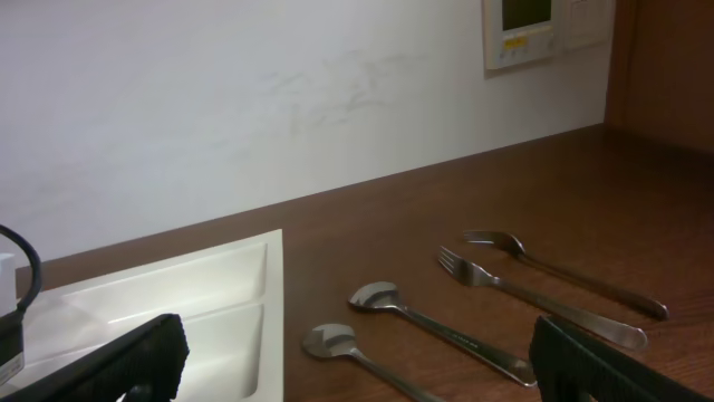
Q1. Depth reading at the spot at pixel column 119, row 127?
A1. 54.6 centimetres.

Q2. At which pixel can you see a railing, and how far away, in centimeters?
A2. I can't see the railing here.

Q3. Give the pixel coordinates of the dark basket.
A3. I can't tell, because I don't see any dark basket.

